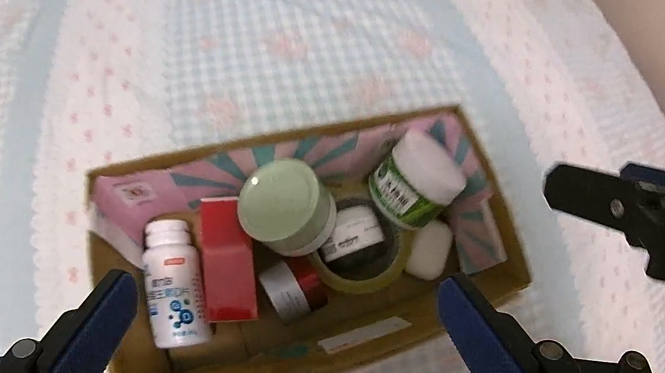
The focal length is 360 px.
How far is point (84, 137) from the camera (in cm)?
33.8
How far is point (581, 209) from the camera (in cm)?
9.5
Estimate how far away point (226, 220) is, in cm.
28.0
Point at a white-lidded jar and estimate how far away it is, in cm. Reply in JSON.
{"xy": [419, 180], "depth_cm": 25.5}
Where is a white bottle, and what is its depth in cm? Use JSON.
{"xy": [171, 261], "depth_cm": 25.9}
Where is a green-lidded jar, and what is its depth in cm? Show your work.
Position in the image: (287, 209)
Opposite edges: (256, 171), (316, 249)
Size in the image = sqrt((316 - 256)**2 + (249 - 171)**2) = 98 px
Actual size ~ 7.5 cm
Depth = focal length * actual size / size in the image = 360 * 7.5 / 98 = 27.6 cm
